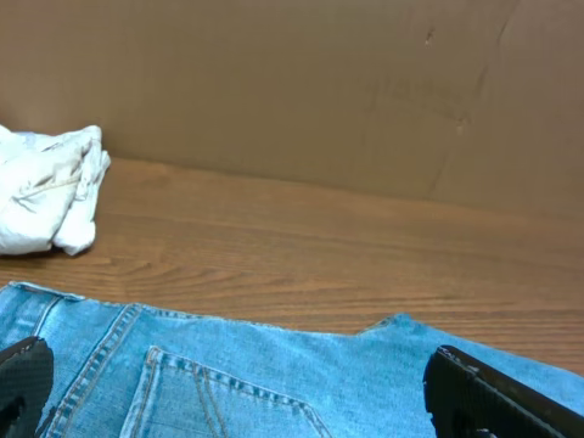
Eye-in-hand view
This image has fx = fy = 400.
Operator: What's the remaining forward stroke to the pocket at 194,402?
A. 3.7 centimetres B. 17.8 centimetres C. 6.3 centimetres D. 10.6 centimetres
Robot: D.
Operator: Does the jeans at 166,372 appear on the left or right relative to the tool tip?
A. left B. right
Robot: A.
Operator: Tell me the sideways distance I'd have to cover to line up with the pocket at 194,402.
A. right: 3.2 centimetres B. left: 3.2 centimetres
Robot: B.
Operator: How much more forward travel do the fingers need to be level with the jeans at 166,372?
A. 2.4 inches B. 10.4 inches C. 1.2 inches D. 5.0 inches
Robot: D.
